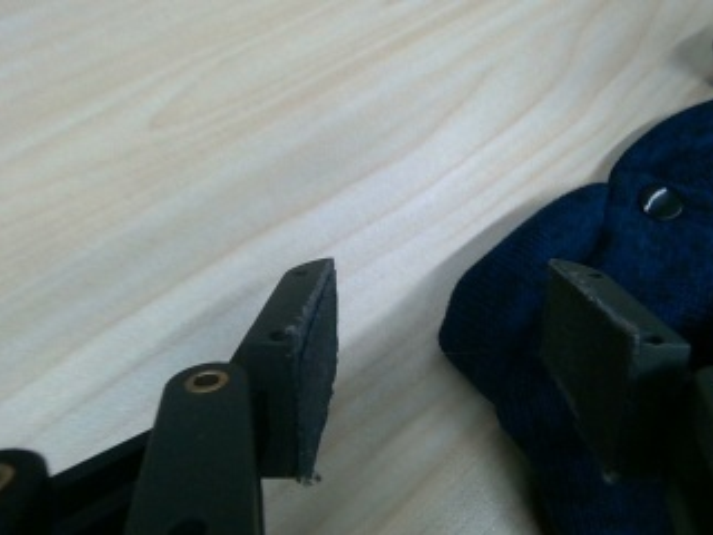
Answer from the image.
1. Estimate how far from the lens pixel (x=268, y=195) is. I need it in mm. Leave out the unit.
149
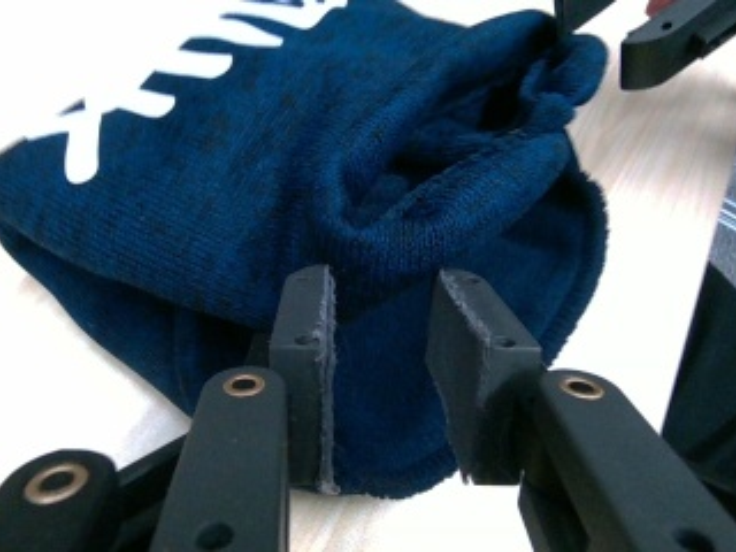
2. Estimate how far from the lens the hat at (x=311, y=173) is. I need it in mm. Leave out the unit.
138
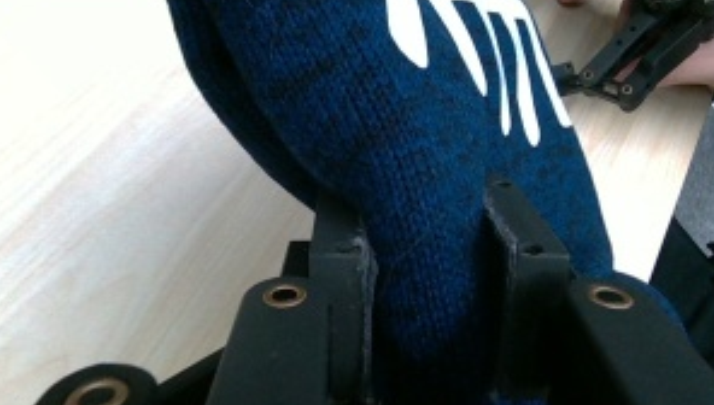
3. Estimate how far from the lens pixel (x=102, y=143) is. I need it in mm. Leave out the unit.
253
